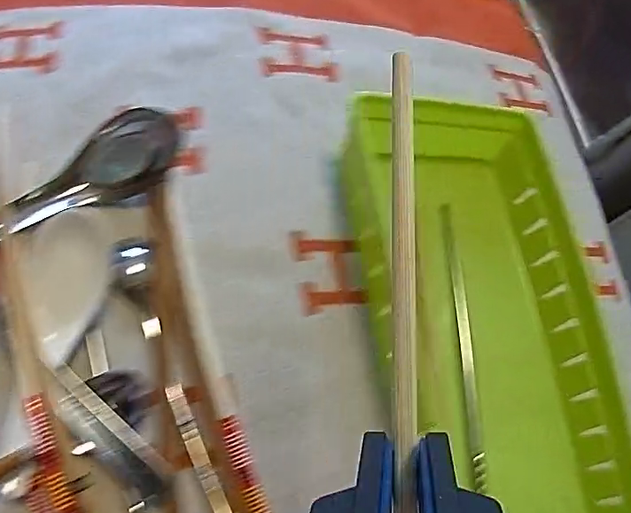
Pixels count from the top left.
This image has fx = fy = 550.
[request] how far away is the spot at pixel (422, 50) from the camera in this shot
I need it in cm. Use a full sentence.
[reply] Seen from the camera, the spot at pixel (422, 50) lies at a depth of 37.1 cm.
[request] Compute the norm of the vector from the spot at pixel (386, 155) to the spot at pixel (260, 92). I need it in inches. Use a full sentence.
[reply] The direct distance between the spot at pixel (386, 155) and the spot at pixel (260, 92) works out to 3.3 in.
